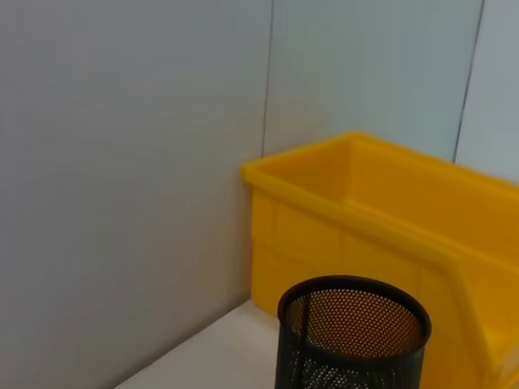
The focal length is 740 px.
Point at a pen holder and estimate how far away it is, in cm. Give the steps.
Position in the image: (350, 377)
Edges: (276, 366), (419, 375)
Apparent span = √((419 - 276)² + (375 - 366)²) = 143 px
Physical span ≈ 7.5 cm
Distance = focal length · physical span / apparent span = 740 · 7.5 / 143 = 38.8 cm
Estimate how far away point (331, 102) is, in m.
0.63
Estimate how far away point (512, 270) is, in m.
0.56
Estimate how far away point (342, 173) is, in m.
0.63
